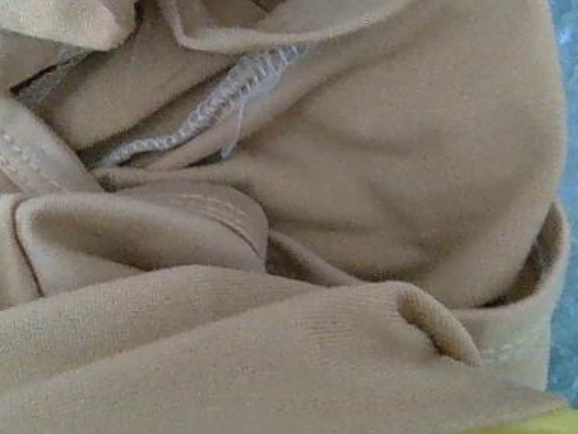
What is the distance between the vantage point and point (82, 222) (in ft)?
0.312

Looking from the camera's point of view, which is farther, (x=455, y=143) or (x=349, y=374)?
(x=455, y=143)

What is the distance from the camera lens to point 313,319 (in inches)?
2.85

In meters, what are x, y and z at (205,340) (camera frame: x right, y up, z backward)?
(-0.010, -0.014, -0.069)

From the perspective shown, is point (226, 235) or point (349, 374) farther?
point (226, 235)

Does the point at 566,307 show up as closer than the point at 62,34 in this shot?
No

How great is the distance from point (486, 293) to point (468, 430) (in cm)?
3.4

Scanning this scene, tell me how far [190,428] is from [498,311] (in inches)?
2.09

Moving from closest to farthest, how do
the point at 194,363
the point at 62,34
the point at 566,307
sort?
the point at 194,363
the point at 62,34
the point at 566,307

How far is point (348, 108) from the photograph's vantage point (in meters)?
0.102

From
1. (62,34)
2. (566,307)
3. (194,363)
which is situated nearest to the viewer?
(194,363)

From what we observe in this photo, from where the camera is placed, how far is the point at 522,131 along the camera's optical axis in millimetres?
96

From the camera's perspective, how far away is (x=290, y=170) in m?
0.109

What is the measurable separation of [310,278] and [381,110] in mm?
33

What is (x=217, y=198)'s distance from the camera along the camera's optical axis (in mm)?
107

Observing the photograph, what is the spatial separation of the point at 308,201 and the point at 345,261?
1.3 centimetres

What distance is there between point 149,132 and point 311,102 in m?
0.032

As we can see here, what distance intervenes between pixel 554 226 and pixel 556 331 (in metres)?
0.032

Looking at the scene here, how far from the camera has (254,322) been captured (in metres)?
0.071

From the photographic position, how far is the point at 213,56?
0.102 metres

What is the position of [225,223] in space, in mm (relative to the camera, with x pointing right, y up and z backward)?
(-11, -1, -101)

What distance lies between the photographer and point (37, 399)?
65mm

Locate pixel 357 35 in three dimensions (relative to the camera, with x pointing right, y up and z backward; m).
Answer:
(0.011, 0.029, -0.092)
